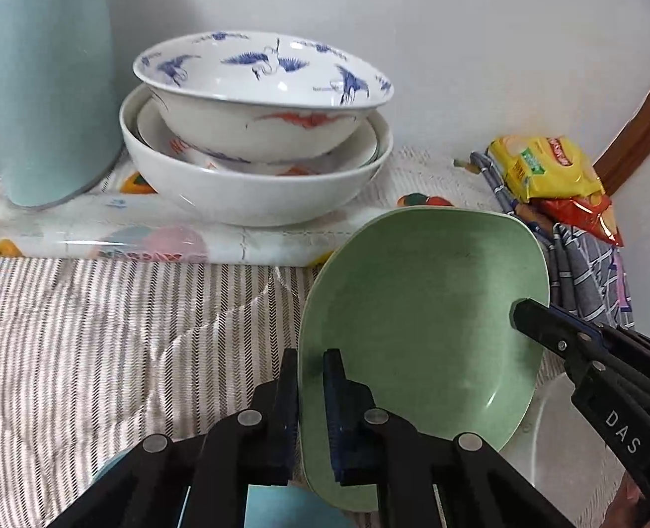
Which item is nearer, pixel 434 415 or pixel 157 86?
pixel 157 86

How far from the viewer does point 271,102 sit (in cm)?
12.3

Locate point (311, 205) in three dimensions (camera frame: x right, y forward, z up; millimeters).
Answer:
(-7, 172, 34)

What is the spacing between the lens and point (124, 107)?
0.149m

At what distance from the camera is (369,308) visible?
0.136 m

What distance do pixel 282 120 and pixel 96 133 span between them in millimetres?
162

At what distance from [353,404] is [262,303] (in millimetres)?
119

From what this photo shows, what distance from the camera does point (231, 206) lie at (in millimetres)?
157

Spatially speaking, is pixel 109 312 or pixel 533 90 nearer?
pixel 109 312

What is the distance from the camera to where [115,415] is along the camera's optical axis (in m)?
0.125

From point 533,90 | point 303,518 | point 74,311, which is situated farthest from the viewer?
point 533,90

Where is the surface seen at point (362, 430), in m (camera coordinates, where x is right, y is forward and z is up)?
(0.010, 0.072, -0.044)

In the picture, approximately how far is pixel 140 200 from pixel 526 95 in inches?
18.42

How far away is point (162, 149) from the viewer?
159 mm

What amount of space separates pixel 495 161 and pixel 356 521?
1.474ft

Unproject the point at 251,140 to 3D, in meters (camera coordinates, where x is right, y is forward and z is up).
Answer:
(-0.038, 0.148, 0.065)

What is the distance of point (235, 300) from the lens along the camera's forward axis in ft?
0.612

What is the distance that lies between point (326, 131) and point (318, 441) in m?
0.152

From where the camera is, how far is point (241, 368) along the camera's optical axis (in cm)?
16.5

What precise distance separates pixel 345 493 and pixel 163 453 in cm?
9.1

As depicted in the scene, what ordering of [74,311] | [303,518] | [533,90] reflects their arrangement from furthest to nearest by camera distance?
1. [533,90]
2. [74,311]
3. [303,518]

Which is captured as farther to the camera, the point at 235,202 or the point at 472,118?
the point at 472,118

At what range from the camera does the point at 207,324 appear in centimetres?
17.3
